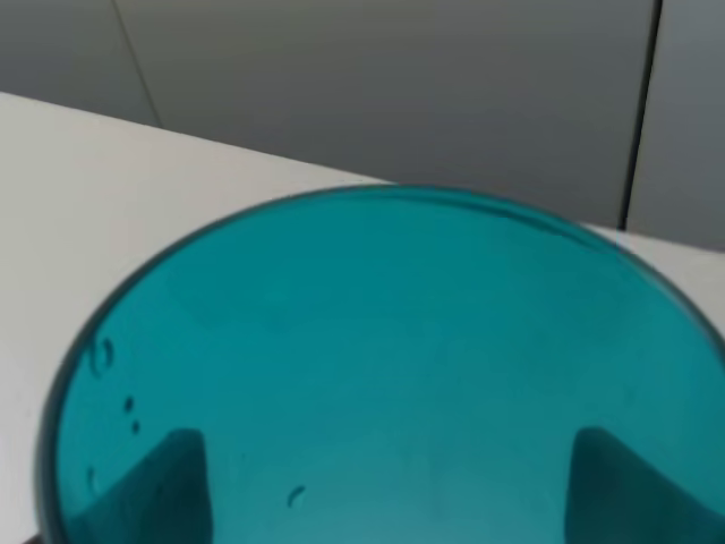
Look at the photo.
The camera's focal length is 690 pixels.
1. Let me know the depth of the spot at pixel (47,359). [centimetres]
27.2 centimetres.
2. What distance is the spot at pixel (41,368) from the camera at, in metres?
0.269 metres.
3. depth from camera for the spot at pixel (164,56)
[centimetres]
50.8 centimetres.
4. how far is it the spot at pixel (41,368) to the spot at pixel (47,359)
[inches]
0.2 inches.
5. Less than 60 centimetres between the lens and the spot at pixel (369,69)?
Yep.
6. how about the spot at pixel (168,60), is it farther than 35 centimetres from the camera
Yep.
